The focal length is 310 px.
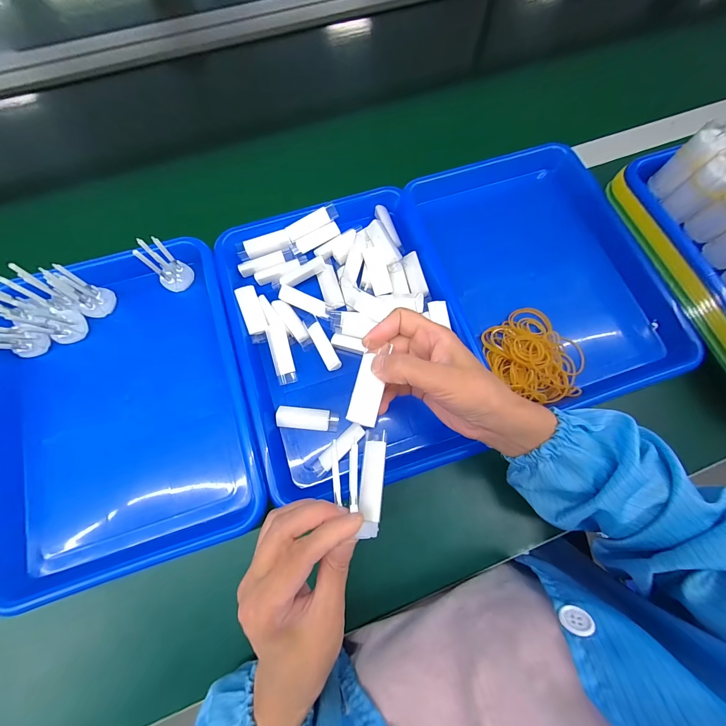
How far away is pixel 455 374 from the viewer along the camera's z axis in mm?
224

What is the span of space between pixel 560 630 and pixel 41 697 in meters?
1.252

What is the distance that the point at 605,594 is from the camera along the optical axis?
0.950 ft

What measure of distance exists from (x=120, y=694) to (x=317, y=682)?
117.4 centimetres

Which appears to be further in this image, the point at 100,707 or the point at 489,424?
the point at 100,707

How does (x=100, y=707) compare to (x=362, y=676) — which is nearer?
(x=362, y=676)

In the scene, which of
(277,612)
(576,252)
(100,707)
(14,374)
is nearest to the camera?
(277,612)

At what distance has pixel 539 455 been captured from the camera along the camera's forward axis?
24.5 cm

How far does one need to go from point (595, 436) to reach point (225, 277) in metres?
0.396

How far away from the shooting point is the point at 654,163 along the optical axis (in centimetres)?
39.0

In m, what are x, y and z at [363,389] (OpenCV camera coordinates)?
(0.000, 0.020, 0.240)

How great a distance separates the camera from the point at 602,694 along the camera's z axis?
0.177 metres

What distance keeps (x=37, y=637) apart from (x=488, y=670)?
115.7 cm

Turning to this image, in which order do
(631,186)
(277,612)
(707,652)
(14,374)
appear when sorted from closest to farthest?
(277,612) → (707,652) → (14,374) → (631,186)

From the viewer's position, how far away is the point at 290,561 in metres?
0.188

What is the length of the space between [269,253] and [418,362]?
26.7 cm

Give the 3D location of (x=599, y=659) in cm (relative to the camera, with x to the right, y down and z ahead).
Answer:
(14.3, 18.0, 19.0)

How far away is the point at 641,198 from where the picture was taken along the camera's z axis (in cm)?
37.7

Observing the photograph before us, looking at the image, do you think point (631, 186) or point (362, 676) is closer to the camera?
point (362, 676)

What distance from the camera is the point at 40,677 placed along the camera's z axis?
2.526ft

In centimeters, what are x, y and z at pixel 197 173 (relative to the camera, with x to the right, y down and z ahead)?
(-86.1, -98.5, 163.8)

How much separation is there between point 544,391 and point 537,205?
11.41 inches

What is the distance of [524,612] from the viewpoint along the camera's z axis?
9.21 inches
